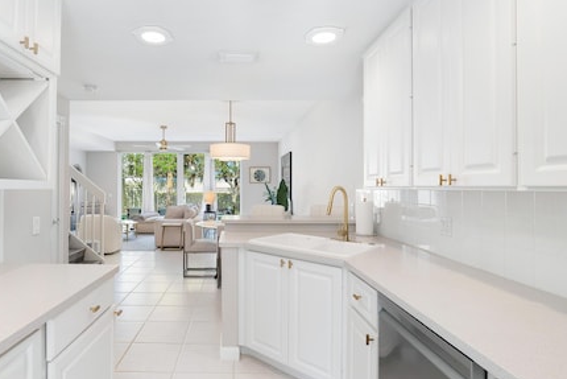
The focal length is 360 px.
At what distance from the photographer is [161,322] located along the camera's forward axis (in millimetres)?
3352

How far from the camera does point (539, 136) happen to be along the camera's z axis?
3.97 ft

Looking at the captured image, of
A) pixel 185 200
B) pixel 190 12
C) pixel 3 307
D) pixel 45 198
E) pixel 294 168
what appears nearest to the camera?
pixel 3 307

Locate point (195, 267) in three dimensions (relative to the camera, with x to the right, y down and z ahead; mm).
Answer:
(-1441, 1245, 5726)

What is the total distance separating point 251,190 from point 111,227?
4380 mm

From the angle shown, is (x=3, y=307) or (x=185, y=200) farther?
(x=185, y=200)

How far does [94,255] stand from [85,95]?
2.37 m

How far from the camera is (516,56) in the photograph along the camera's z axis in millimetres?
1302

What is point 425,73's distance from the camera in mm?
1895

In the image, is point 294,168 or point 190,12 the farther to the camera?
point 294,168

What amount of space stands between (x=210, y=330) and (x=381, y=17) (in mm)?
2800

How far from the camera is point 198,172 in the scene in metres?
10.5

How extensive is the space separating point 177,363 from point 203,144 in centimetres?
798

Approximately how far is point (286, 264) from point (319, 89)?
2037 mm

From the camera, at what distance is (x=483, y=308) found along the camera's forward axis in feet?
4.41

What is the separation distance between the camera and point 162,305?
3840 millimetres

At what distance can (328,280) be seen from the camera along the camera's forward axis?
2210mm

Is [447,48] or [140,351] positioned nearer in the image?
[447,48]

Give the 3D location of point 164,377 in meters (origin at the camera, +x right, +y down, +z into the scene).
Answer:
(-0.82, 1.27, 2.40)

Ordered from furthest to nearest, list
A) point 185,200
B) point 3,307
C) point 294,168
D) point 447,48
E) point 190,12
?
1. point 185,200
2. point 294,168
3. point 190,12
4. point 447,48
5. point 3,307

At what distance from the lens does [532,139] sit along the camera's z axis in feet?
4.06

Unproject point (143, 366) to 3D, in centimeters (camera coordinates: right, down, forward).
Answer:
(-102, 127, 253)

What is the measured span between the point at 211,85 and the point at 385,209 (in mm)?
1966
